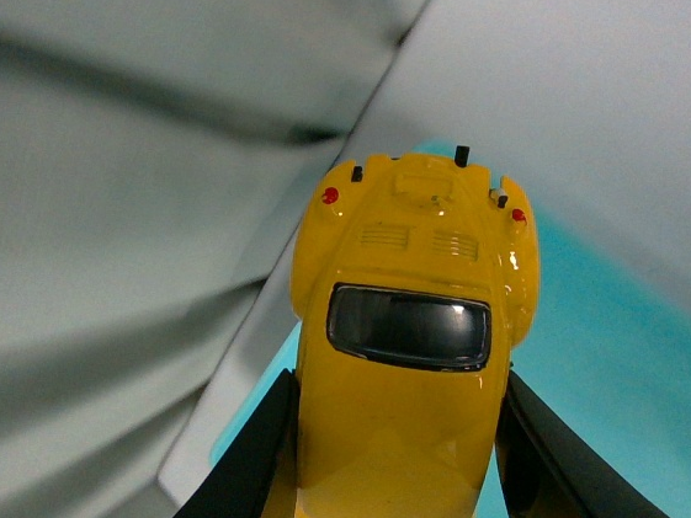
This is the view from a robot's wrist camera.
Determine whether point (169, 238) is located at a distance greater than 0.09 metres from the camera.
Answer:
Yes.
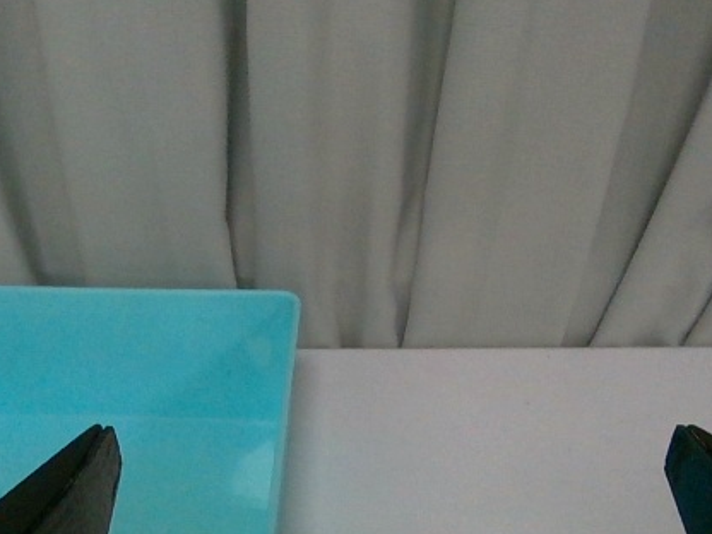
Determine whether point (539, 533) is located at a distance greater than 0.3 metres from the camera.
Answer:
Yes.
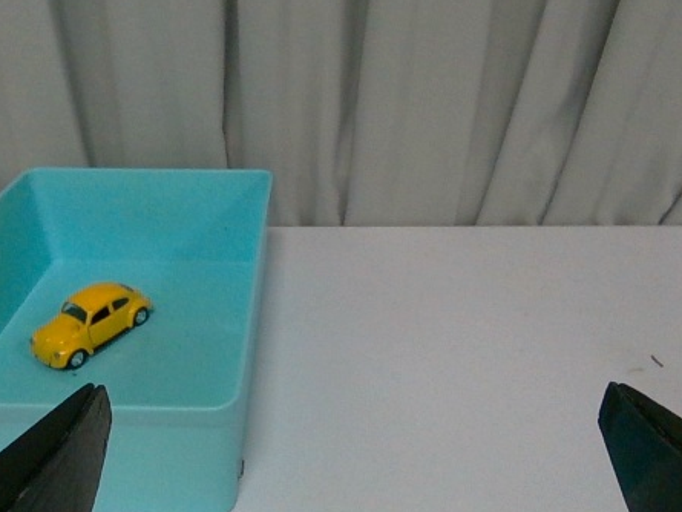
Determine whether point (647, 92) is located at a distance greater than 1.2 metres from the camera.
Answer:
No.
